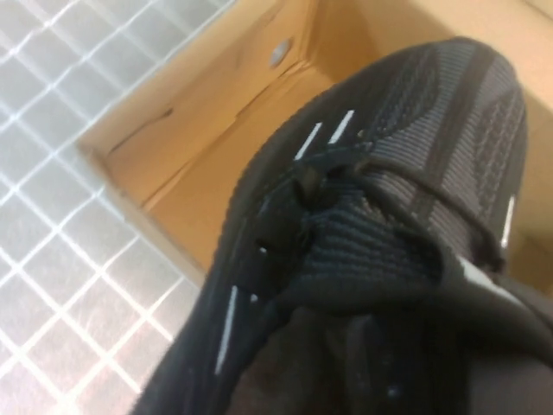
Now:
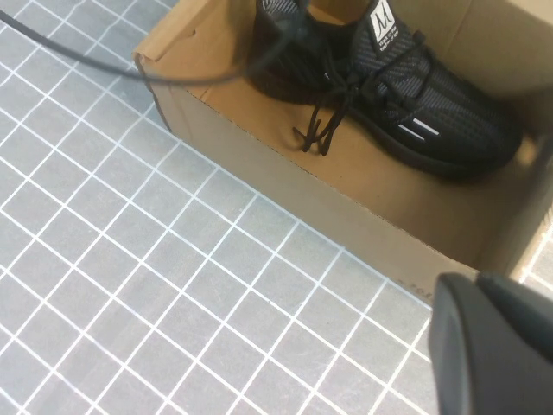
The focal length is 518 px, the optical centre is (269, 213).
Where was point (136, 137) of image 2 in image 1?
[82, 220]
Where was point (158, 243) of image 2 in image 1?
[90, 372]
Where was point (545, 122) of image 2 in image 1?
out of view
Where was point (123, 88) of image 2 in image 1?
[76, 153]
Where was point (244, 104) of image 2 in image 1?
[228, 193]
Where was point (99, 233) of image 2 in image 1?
[14, 349]
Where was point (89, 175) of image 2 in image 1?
[13, 264]
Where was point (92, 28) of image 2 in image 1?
[48, 68]
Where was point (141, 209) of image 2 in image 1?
[74, 321]
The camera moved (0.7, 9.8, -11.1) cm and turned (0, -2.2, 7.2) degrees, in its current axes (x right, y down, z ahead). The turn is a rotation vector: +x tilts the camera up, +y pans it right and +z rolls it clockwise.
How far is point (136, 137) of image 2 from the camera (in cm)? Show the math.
In image 1: (82, 220)
Lens distortion: small
With the camera's turn undone = (82, 220) rotated by (0, 2.2, -7.2) degrees = (106, 242)
Shift in y = 242 - 137 = 105 px
Pixels from centre = 242 - 213 = 29 px
Depth = (focal length * move down - pixels from centre * move ahead) / shift = (518 * 9.8 - 29 * (-11.1)) / 105 = (5076.4 - (-321.9)) / 105 = 5398.3 / 105 = 51.4 cm
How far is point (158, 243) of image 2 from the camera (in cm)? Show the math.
In image 1: (90, 372)
Lens distortion: small
With the camera's turn undone = (90, 372) rotated by (0, 2.2, -7.2) degrees = (133, 390)
Shift in y = 390 - 243 = 147 px
Pixels from centre = 390 - 213 = 177 px
Depth = (focal length * move down - pixels from centre * move ahead) / shift = (518 * 9.8 - 177 * (-11.1)) / 147 = (5076.4 - (-1964.7)) / 147 = 7041.1 / 147 = 47.9 cm
